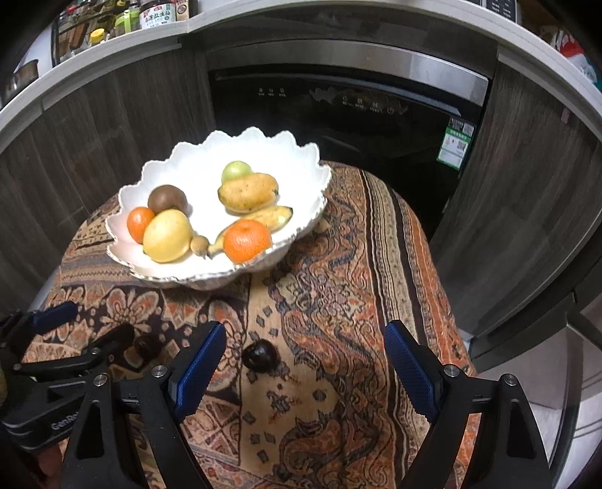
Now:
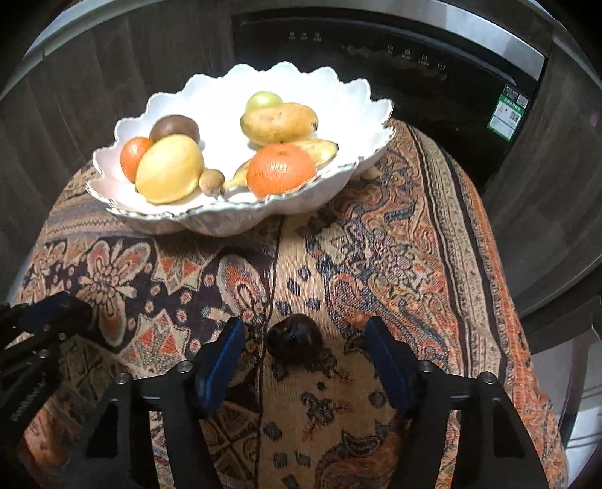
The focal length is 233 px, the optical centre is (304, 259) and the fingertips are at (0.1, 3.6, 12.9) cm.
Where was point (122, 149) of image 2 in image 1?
[128, 217]
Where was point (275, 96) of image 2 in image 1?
[245, 165]
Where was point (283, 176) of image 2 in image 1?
[246, 247]
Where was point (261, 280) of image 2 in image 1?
[238, 317]
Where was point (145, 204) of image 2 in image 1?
[153, 264]
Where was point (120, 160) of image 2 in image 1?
[128, 226]
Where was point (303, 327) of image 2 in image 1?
[263, 347]
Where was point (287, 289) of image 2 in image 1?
[256, 322]
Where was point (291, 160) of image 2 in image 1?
[251, 234]
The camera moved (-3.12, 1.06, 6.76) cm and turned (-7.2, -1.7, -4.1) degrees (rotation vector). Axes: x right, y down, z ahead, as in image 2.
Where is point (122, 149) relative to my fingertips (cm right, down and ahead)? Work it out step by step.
Same point in image 1: (128, 217)
Lens distortion: too large to triangulate
Depth ≈ 15.4 cm
Right of the camera ≈ -17.5 cm
Down from the camera ≈ -10.5 cm
Offset = (right, down, depth) − fingertips = (-17.5, -10.5, 15.4) − (0.1, 3.6, 12.9) = (-17.6, -14.1, 2.5) cm
Between the fingers? no
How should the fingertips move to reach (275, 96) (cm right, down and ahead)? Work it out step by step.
Same point in image 1: (245, 165)
Lens distortion: too large to triangulate
Depth ≈ 20.9 cm
Right of the camera ≈ -3.2 cm
Down from the camera ≈ -17.9 cm
Offset = (right, down, depth) − fingertips = (-3.2, -17.9, 20.9) − (0.1, 3.6, 12.9) = (-3.3, -21.5, 8.0) cm
Between the fingers? no
